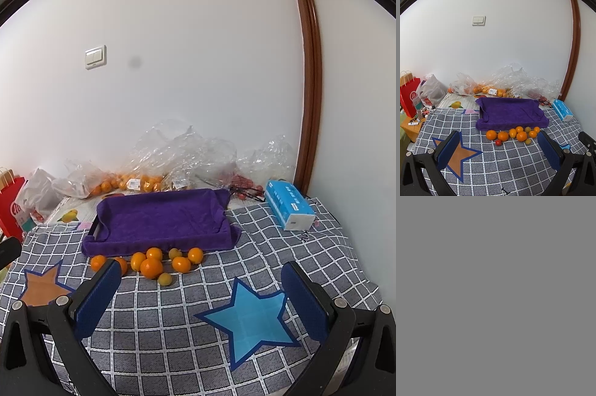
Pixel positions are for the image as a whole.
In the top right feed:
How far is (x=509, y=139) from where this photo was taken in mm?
335

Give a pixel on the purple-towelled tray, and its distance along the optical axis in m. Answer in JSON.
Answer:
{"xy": [509, 111], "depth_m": 0.487}

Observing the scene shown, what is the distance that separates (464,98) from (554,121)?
0.553 meters

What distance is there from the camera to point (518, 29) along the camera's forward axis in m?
0.498

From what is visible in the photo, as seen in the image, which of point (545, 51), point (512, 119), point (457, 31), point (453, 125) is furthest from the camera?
point (545, 51)

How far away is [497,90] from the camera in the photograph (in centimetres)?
61.5

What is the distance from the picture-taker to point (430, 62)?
0.560m

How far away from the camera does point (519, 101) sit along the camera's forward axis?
0.559m

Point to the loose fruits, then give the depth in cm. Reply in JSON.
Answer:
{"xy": [512, 134], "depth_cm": 33.5}

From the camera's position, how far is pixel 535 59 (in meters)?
0.613

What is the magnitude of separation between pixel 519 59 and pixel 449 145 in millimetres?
661

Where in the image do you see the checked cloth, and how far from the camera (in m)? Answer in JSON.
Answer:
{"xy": [485, 166], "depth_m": 0.228}

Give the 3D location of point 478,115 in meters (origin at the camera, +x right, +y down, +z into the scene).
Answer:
(-0.095, 0.084, 0.429)

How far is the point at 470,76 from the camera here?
0.655 meters

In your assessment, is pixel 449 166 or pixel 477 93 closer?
pixel 449 166

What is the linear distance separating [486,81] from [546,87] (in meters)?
0.479

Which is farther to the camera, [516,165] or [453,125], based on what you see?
[453,125]

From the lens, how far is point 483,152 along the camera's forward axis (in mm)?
271

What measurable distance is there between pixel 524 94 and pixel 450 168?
57.2 centimetres

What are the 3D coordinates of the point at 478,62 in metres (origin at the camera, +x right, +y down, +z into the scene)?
(-0.136, -0.253, 0.610)
